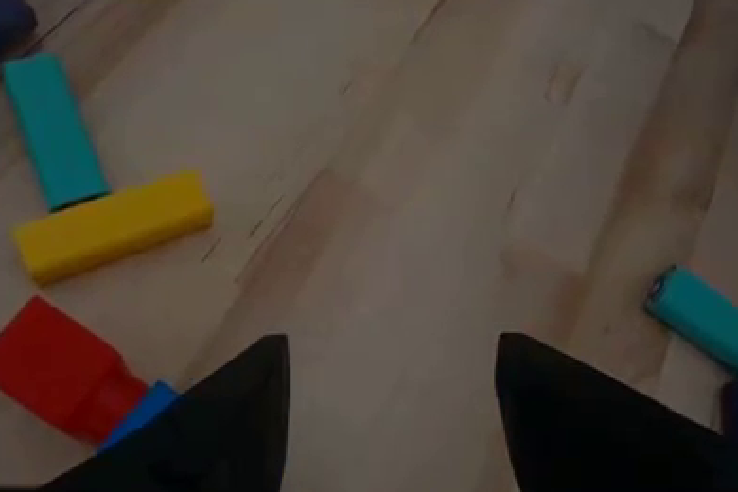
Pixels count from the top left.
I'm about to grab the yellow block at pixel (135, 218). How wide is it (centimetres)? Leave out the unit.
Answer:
2.5
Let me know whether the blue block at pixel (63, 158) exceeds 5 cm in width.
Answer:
no
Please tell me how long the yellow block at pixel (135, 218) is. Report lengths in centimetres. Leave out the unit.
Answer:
7.4
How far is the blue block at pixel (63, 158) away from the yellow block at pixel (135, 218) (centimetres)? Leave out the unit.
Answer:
4.2
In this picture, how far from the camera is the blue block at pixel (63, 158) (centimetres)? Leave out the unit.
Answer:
25.5
